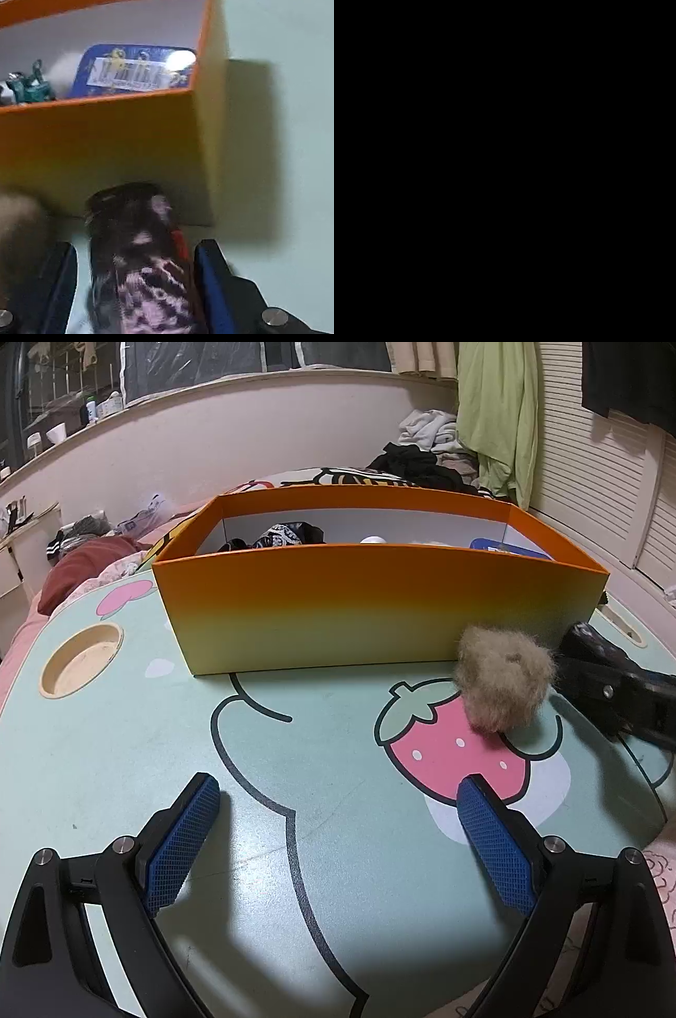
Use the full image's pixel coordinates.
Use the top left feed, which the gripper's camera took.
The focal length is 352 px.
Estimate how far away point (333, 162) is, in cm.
14.3
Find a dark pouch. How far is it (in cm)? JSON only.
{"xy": [143, 286], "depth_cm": 9.0}
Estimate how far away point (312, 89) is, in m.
0.179
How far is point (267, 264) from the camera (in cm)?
12.2
